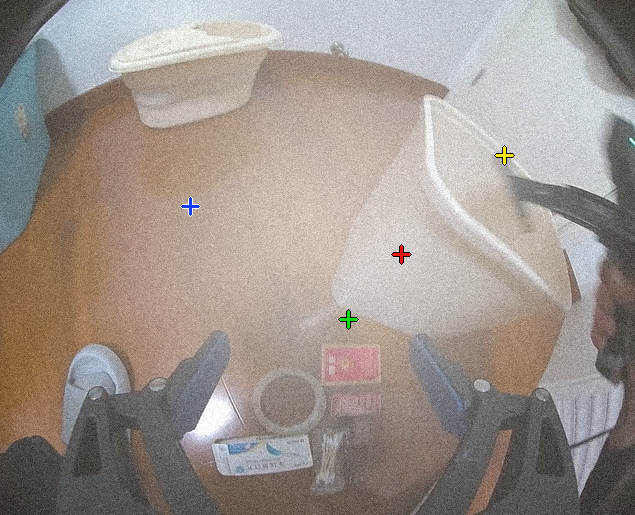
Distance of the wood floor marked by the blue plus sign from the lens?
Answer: About 33.0 centimetres
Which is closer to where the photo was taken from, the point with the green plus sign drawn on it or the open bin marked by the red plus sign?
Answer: The open bin marked by the red plus sign
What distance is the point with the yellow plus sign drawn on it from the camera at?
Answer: About 22.3 centimetres
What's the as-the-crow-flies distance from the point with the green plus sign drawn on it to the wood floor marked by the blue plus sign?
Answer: About 28.7 centimetres
